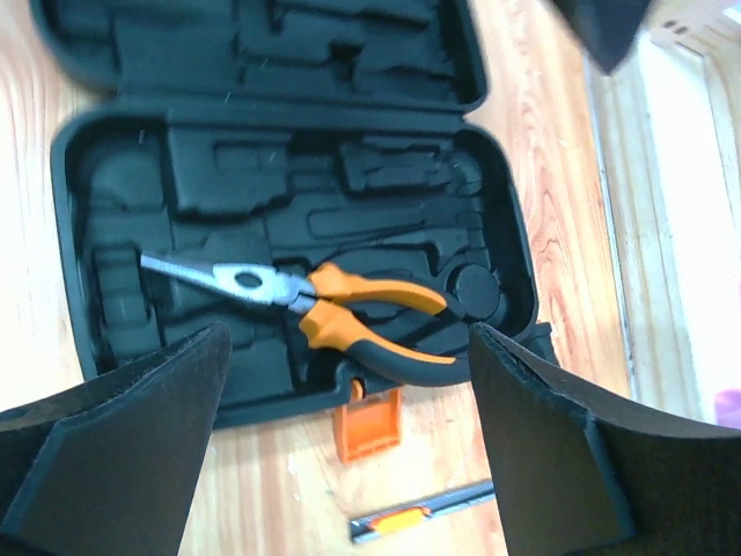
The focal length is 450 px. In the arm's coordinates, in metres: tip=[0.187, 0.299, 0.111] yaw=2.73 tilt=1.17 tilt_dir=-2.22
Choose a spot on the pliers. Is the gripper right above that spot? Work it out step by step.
Pliers: at (317, 295)
Where the gripper would land: (278, 349)
Gap right in the image: about 0.014 m
Gap up in the image: about 0.025 m
Image right, in the arm's axes = (cos(yaw), sin(yaw)) = (cos(2.73), sin(2.73)) = (-0.916, 0.400)
Image up, in the arm's axes = (-sin(yaw), cos(yaw)) = (-0.400, -0.916)
Move = gap right * image right + gap up * image up = 0.014 * (-0.916, 0.400) + 0.025 * (-0.400, -0.916) = (-0.023, -0.017) m
Target = tip + move = (0.187, 0.299) + (-0.023, -0.017) = (0.164, 0.282) m
Distance to move = sqrt((-0.023)^2 + (-0.017)^2) = 0.029 m
Lined up (within 0.02 m)? 0.029 >= 0.02, so no
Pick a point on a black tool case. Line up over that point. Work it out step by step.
Black tool case: at (292, 136)
Where the gripper would land: (278, 349)
Gap right in the image: about 0.001 m
Gap up in the image: about 0.112 m
Image right, in the arm's axes = (cos(yaw), sin(yaw)) = (cos(2.73), sin(2.73)) = (-0.916, 0.400)
Image up, in the arm's axes = (-sin(yaw), cos(yaw)) = (-0.400, -0.916)
Move = gap right * image right + gap up * image up = 0.001 * (-0.916, 0.400) + 0.112 * (-0.400, -0.916) = (-0.046, -0.102) m
Target = tip + move = (0.187, 0.299) + (-0.046, -0.102) = (0.141, 0.197) m
Distance to move = sqrt((-0.046)^2 + (-0.102)^2) = 0.112 m
Lined up before the move (within 0.02 m)? 0.112 >= 0.02, so no
